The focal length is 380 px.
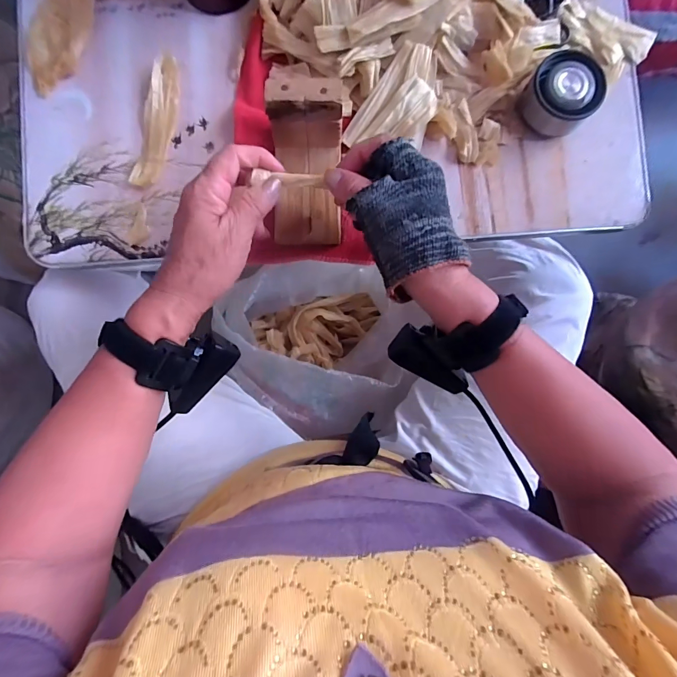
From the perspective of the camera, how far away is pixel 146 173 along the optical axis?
360 mm

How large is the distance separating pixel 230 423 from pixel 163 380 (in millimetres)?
188

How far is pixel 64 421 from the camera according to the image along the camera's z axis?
0.24 m

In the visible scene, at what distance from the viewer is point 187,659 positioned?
0.16 meters

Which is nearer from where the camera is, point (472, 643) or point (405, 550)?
point (472, 643)

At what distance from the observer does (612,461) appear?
0.838 feet

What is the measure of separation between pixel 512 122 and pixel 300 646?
438mm

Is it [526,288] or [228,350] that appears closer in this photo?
[228,350]

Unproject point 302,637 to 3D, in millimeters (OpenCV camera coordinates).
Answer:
(-16, 133, 169)

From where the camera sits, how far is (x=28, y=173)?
367 millimetres

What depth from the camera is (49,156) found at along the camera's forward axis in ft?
1.20

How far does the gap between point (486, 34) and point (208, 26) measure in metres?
0.27

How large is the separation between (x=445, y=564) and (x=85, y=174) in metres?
0.45

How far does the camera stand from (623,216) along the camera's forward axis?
14.55 inches

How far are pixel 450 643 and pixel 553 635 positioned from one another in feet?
0.15

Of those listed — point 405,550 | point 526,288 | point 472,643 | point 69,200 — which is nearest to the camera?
point 472,643

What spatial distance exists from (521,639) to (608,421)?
0.16m

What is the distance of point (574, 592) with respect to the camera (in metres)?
0.20

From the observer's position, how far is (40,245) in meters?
0.36

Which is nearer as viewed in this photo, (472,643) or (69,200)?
(472,643)

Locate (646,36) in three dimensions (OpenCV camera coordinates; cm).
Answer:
(30.3, -29.7, 37.4)

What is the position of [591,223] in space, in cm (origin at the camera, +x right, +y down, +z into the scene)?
(24.6, -11.2, 37.0)

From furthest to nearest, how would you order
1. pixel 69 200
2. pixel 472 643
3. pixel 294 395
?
pixel 294 395 > pixel 69 200 > pixel 472 643
